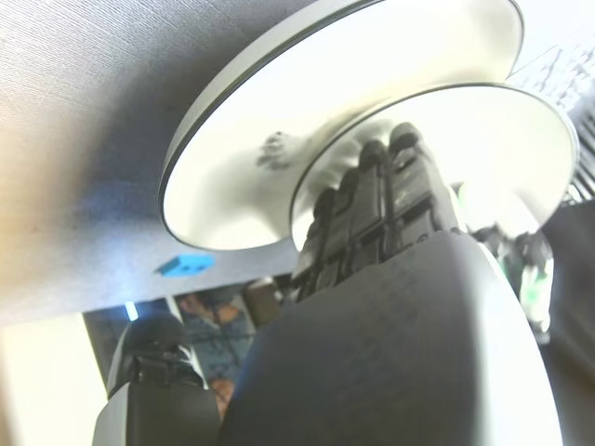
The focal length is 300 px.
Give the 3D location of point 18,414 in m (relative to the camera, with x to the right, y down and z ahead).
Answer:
(-0.399, 0.236, 0.391)

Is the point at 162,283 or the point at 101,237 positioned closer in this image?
the point at 101,237

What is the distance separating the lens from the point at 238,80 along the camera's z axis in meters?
0.081

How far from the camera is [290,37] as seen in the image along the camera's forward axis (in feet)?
0.252

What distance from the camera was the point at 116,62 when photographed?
9.0 cm

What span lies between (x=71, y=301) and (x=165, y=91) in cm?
20.8

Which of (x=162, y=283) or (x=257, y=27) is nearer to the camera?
(x=257, y=27)

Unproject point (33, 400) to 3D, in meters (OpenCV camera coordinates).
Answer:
(-0.384, 0.219, 0.399)

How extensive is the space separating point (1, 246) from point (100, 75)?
0.348ft

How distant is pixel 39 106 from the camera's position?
0.089 meters

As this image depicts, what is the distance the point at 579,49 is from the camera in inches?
10.16

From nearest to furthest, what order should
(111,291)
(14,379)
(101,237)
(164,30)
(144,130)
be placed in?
(164,30) → (144,130) → (101,237) → (111,291) → (14,379)

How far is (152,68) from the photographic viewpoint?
0.097 metres

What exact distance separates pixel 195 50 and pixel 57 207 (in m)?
0.095

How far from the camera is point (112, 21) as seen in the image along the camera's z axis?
0.080 meters

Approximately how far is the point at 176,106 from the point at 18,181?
6.4 cm

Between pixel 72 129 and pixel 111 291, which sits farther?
pixel 111 291

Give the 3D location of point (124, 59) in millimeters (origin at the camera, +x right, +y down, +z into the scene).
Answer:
(-58, -53, 90)

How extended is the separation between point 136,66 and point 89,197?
0.237ft

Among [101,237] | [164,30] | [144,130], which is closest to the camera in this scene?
[164,30]

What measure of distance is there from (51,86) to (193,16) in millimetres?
46

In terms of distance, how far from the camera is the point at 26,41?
7.3 cm

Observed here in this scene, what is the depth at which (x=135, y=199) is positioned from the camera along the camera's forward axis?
0.155 metres
